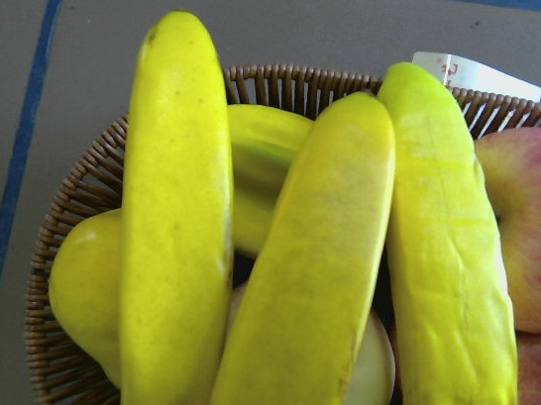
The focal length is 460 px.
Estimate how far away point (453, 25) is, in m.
0.254
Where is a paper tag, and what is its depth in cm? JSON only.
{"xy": [458, 71], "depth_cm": 24.0}
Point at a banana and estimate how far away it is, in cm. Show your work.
Position in the image: (295, 338)
Edges: (253, 272), (369, 306)
Size in the image = √((369 − 253)² + (306 − 272)²) = 121 px
Real size ≈ 3.6 cm
Distance from the camera = focal length × real size / size in the image = 460 × 3.6 / 121 = 13.7 cm
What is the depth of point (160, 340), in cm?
14.3
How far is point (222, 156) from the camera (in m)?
0.154
